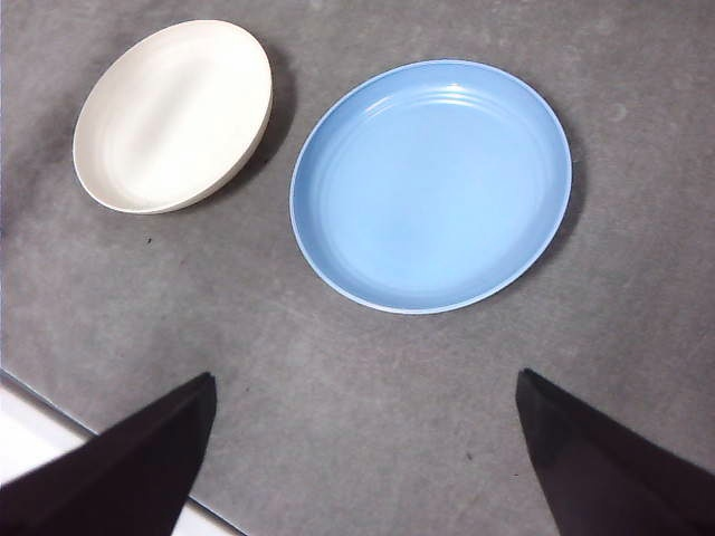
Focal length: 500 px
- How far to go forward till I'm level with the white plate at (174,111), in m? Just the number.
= 0.391
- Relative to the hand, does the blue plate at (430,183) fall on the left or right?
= right
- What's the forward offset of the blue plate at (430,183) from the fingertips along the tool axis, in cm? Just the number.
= 27.0
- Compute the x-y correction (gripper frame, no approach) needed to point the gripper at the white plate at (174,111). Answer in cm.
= left by 18.0 / up by 3.6
